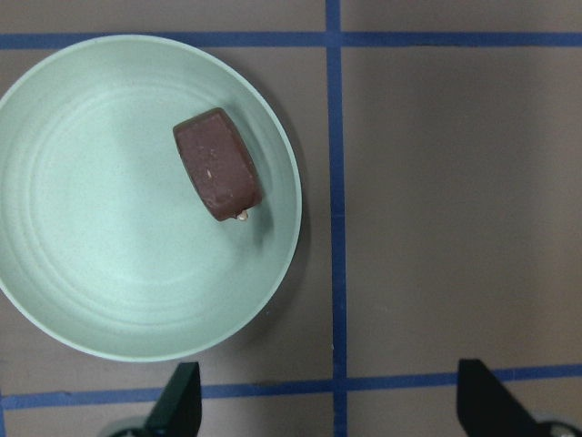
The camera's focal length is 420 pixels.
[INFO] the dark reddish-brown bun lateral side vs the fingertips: left
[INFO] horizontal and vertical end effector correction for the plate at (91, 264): 5.8 in left, 0.6 in up
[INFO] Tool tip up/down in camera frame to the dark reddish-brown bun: up
